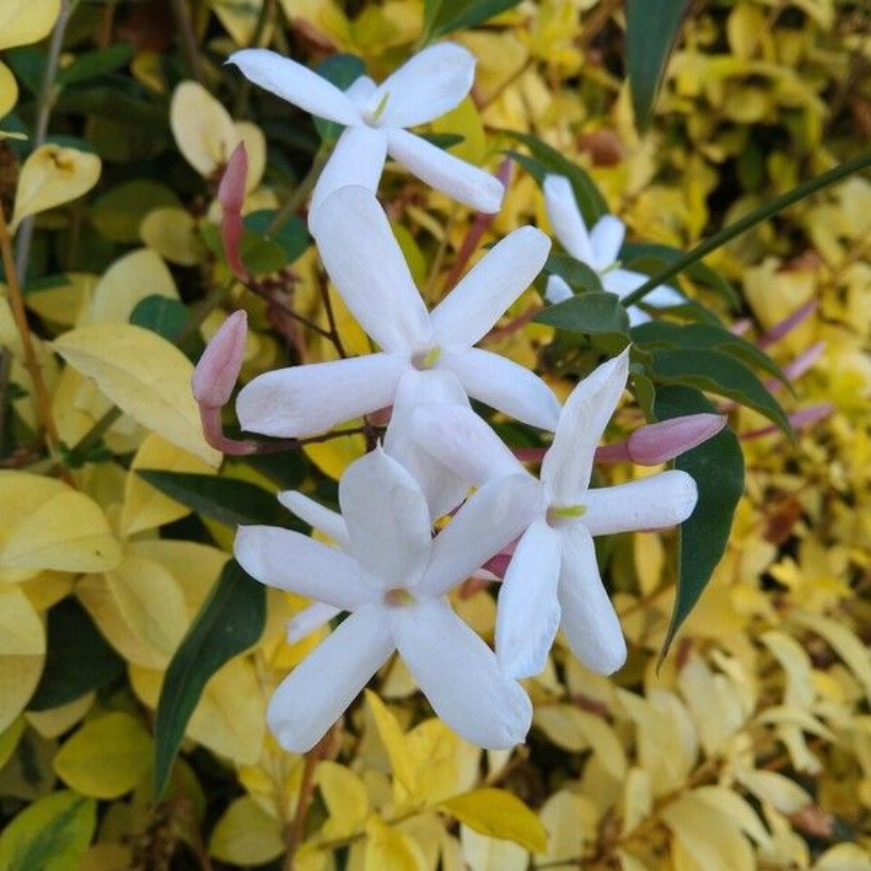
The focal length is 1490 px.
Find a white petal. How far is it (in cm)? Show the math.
Position in the image: (318, 395)
Edges: (238, 414), (407, 367)
Size in the image = √((407 − 238)² + (414 − 367)²) = 175 px
Actual size ≈ 1.3 cm
Distance from the camera = focal length × actual size ÷ size in the image = 1490 × 1.3 ÷ 175 = 11.1 cm
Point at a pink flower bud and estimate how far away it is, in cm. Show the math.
Position in the image: (234, 209)
Edges: (234, 273), (240, 142)
Size in the image = √((240 − 234)² + (273 − 142)²) = 131 px
Actual size ≈ 1.1 cm
Distance from the camera = focal length × actual size ÷ size in the image = 1490 × 1.1 ÷ 131 = 12.5 cm
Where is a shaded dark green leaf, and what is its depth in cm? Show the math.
Position in the image: (710, 505)
Edges: (661, 659), (704, 398)
Size in the image = √((704 − 661)² + (659 − 398)²) = 265 px
Actual size ≈ 2.2 cm
Distance from the camera = focal length × actual size ÷ size in the image = 1490 × 2.2 ÷ 265 = 12.4 cm
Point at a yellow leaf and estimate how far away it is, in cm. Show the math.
Position in the image: (141, 379)
Edges: (80, 327), (219, 455)
Size in the image = √((219 − 80)² + (455 − 327)²) = 189 px
Actual size ≈ 1.7 cm
Distance from the camera = focal length × actual size ÷ size in the image = 1490 × 1.7 ÷ 189 = 13.4 cm
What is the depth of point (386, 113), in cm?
13.2
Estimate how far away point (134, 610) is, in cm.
13.8
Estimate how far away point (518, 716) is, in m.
0.11
